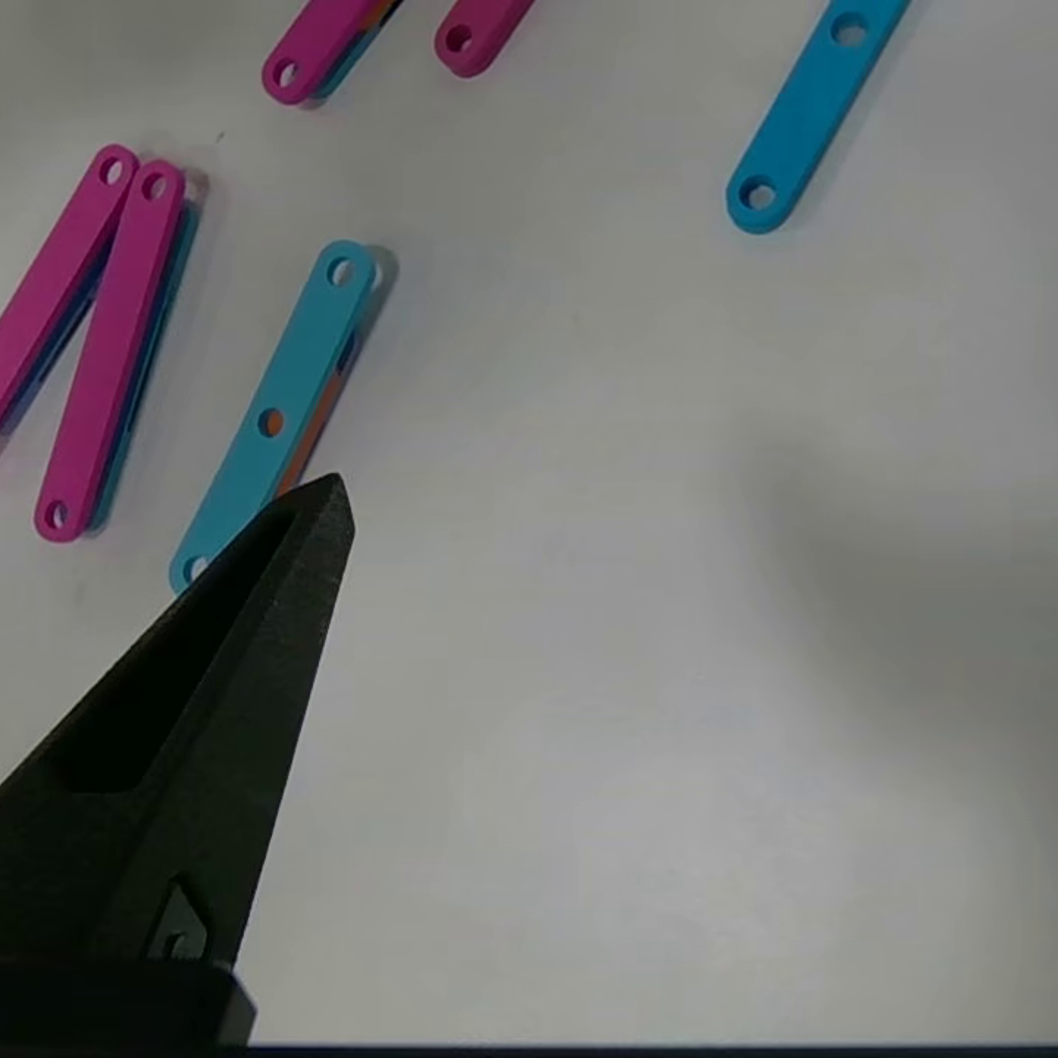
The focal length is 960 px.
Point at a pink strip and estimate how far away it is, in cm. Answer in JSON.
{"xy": [149, 218], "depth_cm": 31.0}
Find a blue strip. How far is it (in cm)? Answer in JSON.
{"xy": [770, 200], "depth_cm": 26.2}
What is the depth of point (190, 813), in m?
0.079
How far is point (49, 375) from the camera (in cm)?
33.1
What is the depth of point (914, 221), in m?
0.252
